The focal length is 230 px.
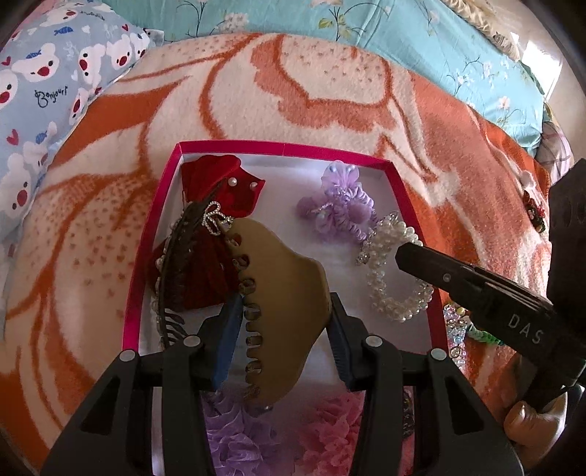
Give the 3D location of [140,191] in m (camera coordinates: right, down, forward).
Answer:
(-0.128, -0.044, 0.174)

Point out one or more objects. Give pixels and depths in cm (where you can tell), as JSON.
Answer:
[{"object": "dark comb", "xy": [175, 264], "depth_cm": 11.8}, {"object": "lilac scrunchie", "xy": [337, 208], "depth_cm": 16.6}, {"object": "pearl bracelet", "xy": [396, 278]}, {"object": "red velvet bow", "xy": [223, 188]}, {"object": "pink-rimmed box", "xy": [146, 234], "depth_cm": 12.9}]

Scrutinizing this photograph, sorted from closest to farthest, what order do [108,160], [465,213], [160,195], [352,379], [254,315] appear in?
[352,379] → [254,315] → [160,195] → [108,160] → [465,213]

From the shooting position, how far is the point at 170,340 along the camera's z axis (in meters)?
0.11

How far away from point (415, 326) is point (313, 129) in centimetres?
23.0

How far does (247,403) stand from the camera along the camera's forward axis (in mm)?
93

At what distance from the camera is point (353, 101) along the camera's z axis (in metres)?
0.28

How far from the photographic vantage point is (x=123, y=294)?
5.15 inches

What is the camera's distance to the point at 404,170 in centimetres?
24.8

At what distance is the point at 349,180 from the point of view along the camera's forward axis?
0.18 meters

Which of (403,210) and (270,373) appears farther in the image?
(403,210)

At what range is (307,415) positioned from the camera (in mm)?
108

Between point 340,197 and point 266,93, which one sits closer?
point 340,197

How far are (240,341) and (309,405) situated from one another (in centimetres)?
6.1

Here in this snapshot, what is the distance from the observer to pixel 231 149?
0.19m

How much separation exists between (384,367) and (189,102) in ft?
1.04

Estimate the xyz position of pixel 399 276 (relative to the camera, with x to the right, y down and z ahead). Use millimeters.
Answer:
(91, 29, 156)

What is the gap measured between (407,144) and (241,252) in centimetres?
30.0
